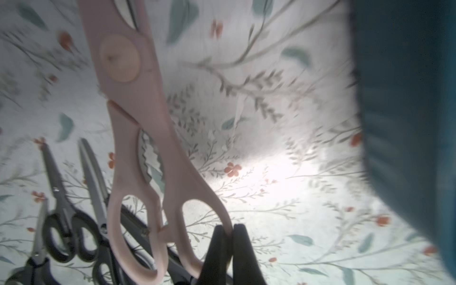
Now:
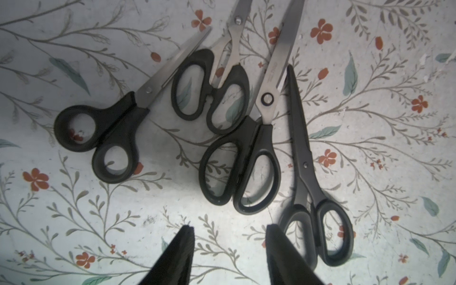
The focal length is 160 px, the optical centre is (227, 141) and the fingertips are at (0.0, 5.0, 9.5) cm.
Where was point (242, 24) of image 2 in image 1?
[59, 189]
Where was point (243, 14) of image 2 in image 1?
[56, 182]
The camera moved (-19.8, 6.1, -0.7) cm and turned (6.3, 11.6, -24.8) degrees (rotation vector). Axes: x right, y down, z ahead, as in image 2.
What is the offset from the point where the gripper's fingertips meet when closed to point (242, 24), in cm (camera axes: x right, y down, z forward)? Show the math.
Same point in image 1: (59, 189)
Lens distortion: small
Corrected for the turn = (59, 189) rotated by (-6.3, -11.6, 24.8) degrees = (-44, 117)
Parallax in x = -44 - 242 = -286 px
Pixels from centre = -44 - 227 = -271 px
Depth = (focal length * move right - pixels from centre * move ahead) / parallax = (160 * (-19.8) - (-271) * (-0.7)) / (-286) = (-3168 - 189.7) / (-286) = -3357.7 / (-286) = 11.7 cm
Right of the camera: about 1.1 cm
Down from the camera: about -8.1 cm
Offset = (right, down, depth) - fingertips = (1.1, -8.1, 11.7) - (0.0, 5.0, 9.5) = (1.1, -13.1, 2.2) cm
Between the fingers? no
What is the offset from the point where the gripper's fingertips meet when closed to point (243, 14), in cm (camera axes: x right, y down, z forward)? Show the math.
Same point in image 1: (56, 182)
Lens distortion: small
Corrected for the turn = (56, 182) rotated by (-6.3, -11.6, 24.8) degrees = (-43, 107)
Parallax in x = -43 - 243 = -286 px
Pixels from centre = -43 - 227 = -270 px
Depth = (focal length * move right - pixels from centre * move ahead) / parallax = (160 * (-19.8) - (-270) * (-0.7)) / (-286) = (-3168 - 189) / (-286) = -3357 / (-286) = 11.7 cm
Right of the camera: about 1.2 cm
Down from the camera: about -8.8 cm
Offset = (right, down, depth) - fingertips = (1.2, -8.8, 11.7) - (0.0, 5.0, 9.5) = (1.2, -13.8, 2.2) cm
Between the fingers? no
